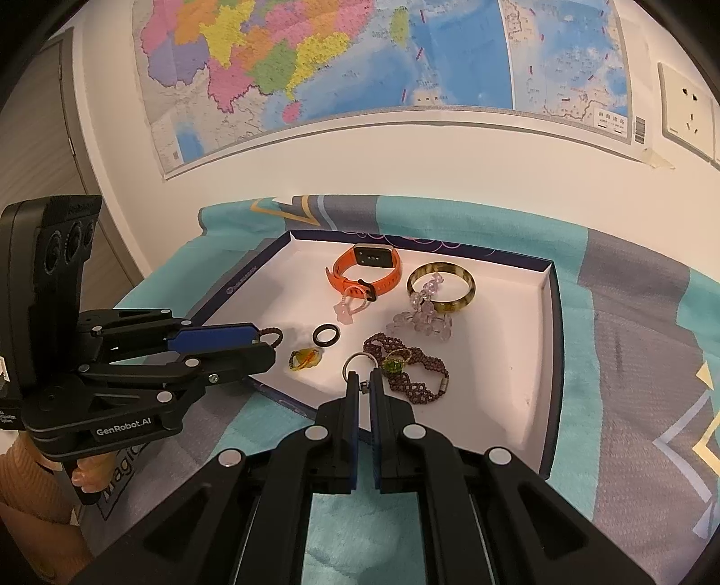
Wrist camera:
Query: Which has the larger depth value, the surface at (x=339, y=158) or the surface at (x=310, y=429)?
Result: The surface at (x=339, y=158)
Query: Which of the surface at (x=151, y=176) and the surface at (x=517, y=105) is at the greater distance from the camera?
Result: The surface at (x=151, y=176)
Query: In this picture, how far from the camera is the surface at (x=536, y=430)?
Result: 13.3 centimetres
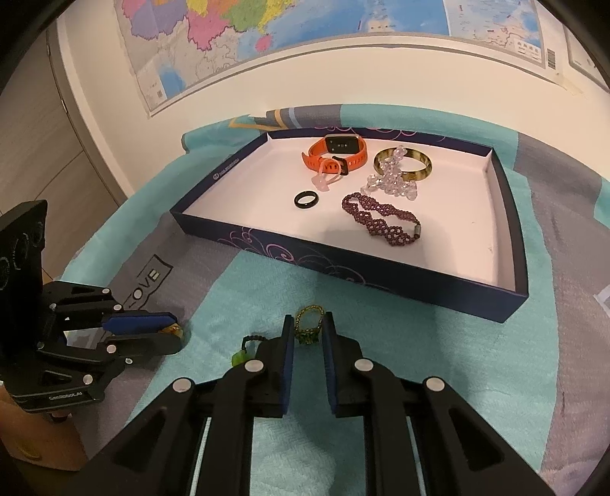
Query: Which has the larger depth value, the surface at (x=461, y=379) or the surface at (x=419, y=115)?
Result: The surface at (x=419, y=115)
Query: Which of the surface at (x=244, y=71) and the surface at (x=167, y=329) is at the greater distance from the camera?
Result: The surface at (x=244, y=71)
Query: In this picture, how far from the camera is the surface at (x=247, y=235)?
Result: 16.3 centimetres
